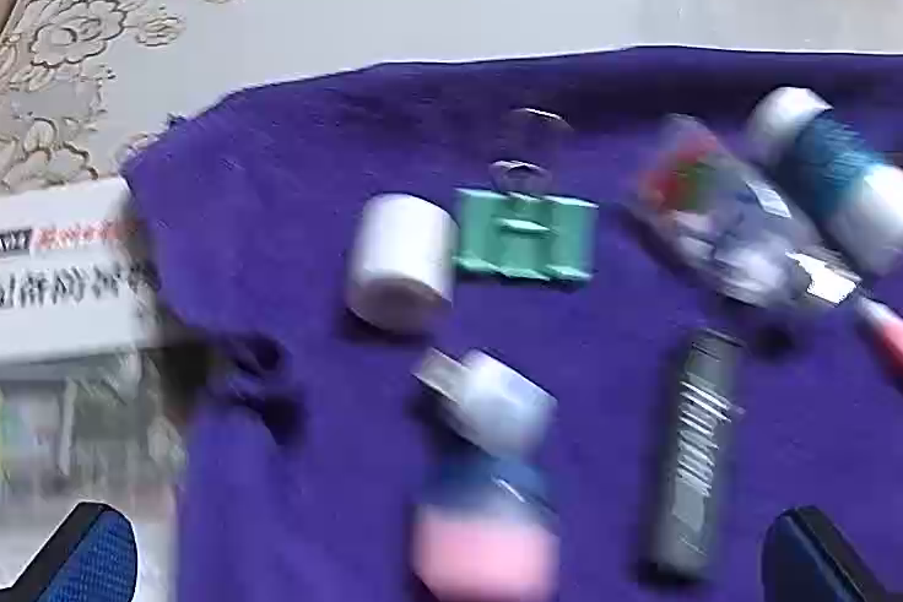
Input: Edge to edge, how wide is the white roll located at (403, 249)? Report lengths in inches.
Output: 1.2 in
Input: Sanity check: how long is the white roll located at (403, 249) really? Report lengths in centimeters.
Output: 4.2 cm
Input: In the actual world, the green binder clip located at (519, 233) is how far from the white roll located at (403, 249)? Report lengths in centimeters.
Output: 4.3 cm
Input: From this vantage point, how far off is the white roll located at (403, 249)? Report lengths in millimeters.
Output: 218 mm
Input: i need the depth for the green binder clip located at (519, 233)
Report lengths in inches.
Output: 9.5 in
